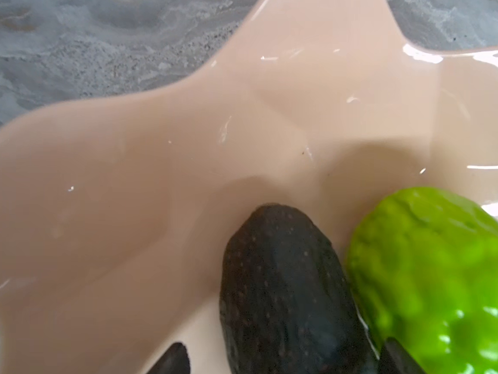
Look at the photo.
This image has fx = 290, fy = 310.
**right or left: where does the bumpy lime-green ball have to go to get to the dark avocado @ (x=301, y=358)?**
Left.

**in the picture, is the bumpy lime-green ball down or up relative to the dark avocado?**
Up.

